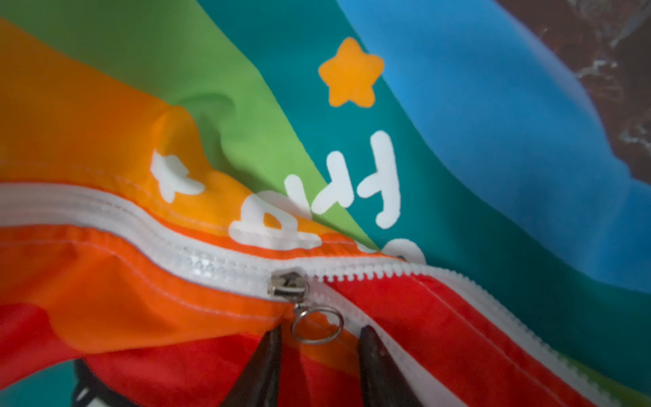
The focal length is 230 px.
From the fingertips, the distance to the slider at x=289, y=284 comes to 2.8cm.
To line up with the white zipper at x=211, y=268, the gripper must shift left.
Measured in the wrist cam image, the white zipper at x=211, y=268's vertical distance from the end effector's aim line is 3.1cm up.
